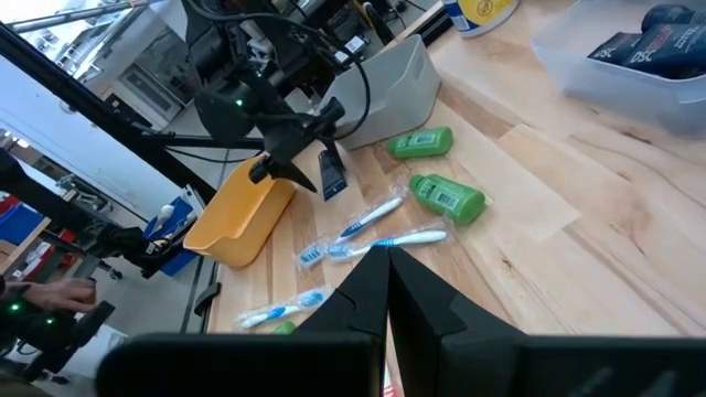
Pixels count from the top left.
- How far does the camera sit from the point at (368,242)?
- Roughly 44.1 cm.
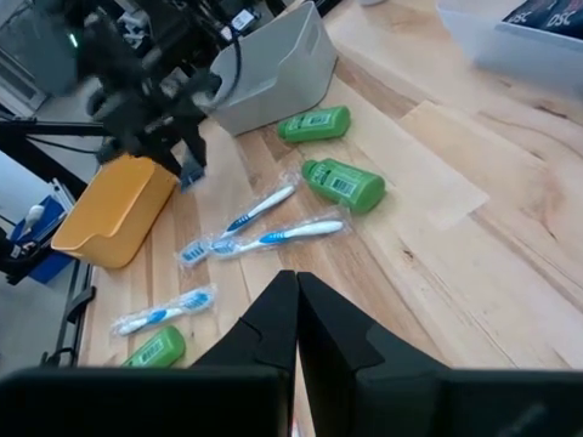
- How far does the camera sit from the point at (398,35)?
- Roughly 51.6 cm.
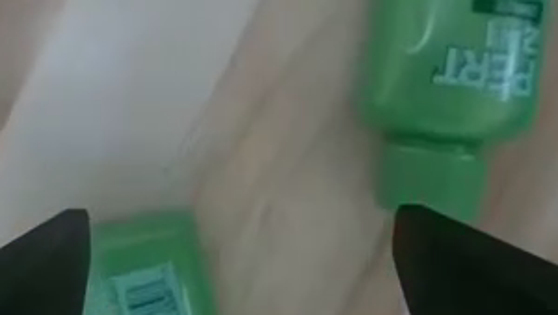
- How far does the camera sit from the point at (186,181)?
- Roughly 15.2 cm.
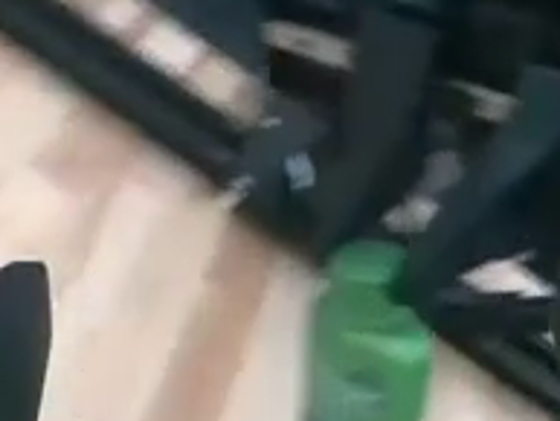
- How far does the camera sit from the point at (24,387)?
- Roughly 9.7 cm.
